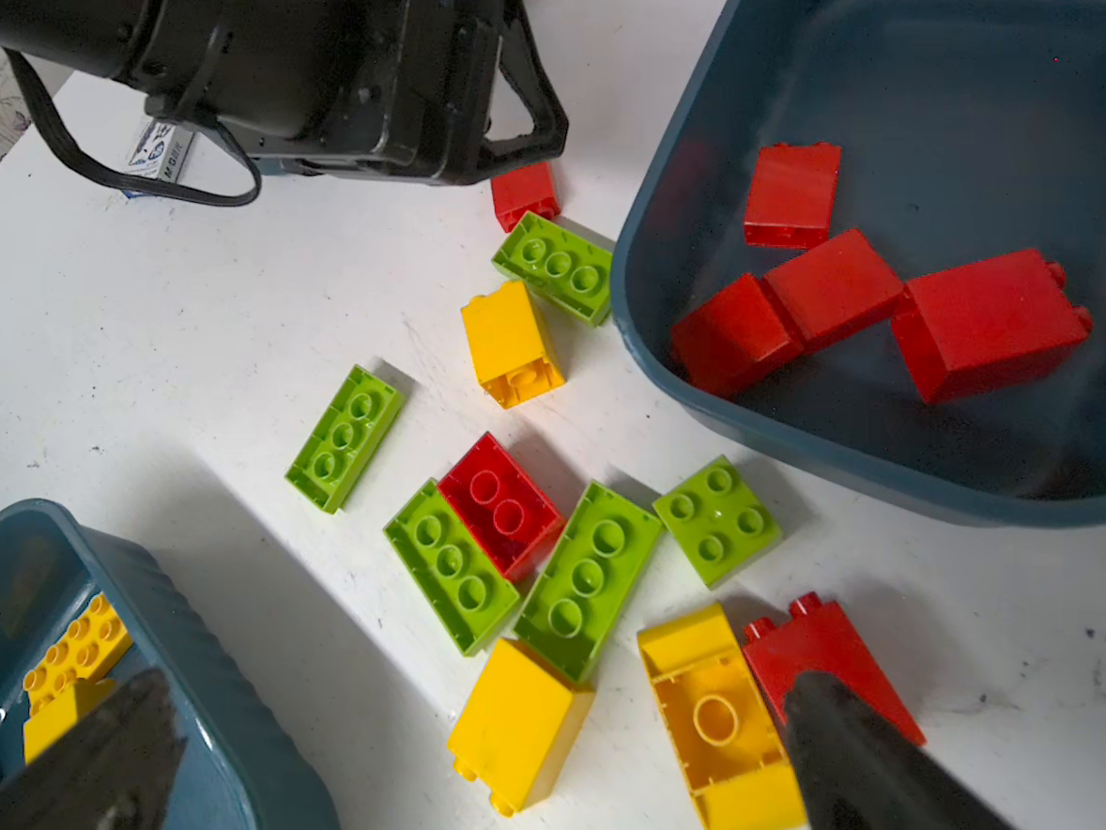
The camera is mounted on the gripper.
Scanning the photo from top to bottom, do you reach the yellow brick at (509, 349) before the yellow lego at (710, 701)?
Yes.
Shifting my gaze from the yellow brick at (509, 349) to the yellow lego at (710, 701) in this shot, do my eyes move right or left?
Right.
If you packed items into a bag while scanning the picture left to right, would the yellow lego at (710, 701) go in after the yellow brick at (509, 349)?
Yes.
